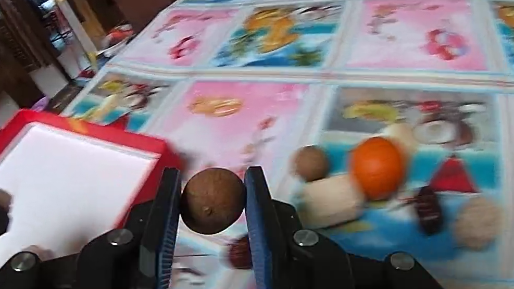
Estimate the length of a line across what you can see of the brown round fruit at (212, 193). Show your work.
Real size ≈ 2.5 cm
Endpoints: (212, 167), (212, 235)
Size in pixels = 235 - 167 = 68 px
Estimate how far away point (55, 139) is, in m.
0.33
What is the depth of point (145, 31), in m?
0.47
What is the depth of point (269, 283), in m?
0.07
